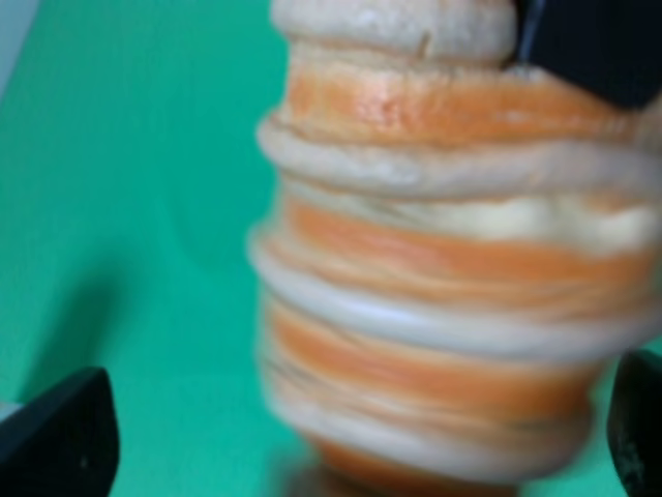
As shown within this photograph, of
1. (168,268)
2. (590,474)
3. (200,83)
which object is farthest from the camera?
(200,83)

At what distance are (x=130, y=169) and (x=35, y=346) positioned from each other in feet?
0.414

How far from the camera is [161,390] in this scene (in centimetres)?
35.4

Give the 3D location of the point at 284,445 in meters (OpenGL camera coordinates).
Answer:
(-0.023, -0.102, -0.321)

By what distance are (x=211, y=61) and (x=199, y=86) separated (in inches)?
0.77

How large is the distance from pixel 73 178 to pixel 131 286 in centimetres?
10.0

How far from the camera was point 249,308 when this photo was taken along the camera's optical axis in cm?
35.4

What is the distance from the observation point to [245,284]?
0.360 meters

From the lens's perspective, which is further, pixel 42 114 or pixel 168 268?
pixel 42 114

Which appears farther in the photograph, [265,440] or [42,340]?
[42,340]

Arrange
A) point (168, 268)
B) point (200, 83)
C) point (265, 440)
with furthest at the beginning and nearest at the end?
point (200, 83) → point (168, 268) → point (265, 440)

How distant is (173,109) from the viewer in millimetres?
424

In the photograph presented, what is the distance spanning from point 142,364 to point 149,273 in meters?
0.055

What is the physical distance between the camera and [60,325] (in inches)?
15.48

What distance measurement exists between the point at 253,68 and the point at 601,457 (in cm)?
29.9

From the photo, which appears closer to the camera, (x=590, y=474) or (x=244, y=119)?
(x=590, y=474)

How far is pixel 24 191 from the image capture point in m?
0.444

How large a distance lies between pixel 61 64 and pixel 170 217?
17.6 cm

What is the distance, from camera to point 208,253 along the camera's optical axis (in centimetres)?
37.6

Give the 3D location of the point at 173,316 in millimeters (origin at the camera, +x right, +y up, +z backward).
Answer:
(-91, -42, -369)

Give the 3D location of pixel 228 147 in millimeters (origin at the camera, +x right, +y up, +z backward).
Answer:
(-64, 61, -397)

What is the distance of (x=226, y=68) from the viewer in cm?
42.0

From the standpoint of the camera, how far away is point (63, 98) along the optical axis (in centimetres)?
46.3
